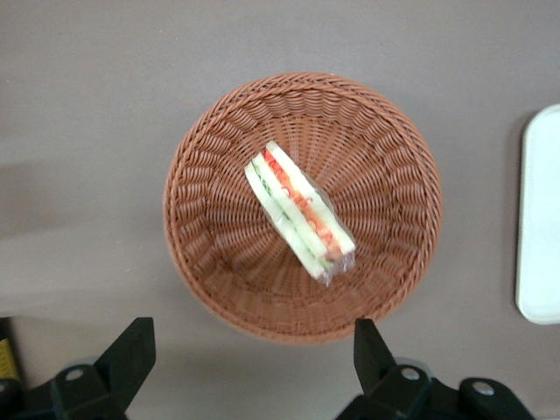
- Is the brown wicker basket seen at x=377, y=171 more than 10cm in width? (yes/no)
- yes
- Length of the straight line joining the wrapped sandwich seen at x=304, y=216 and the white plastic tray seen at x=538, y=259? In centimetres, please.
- 32.4cm
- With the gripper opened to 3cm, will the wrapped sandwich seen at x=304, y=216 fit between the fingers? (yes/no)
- no
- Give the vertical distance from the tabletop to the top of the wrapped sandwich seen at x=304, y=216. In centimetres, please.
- 13.1cm
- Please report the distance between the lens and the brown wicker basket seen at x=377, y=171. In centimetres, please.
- 38.7cm
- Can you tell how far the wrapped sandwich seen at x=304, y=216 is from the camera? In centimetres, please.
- 30.8cm
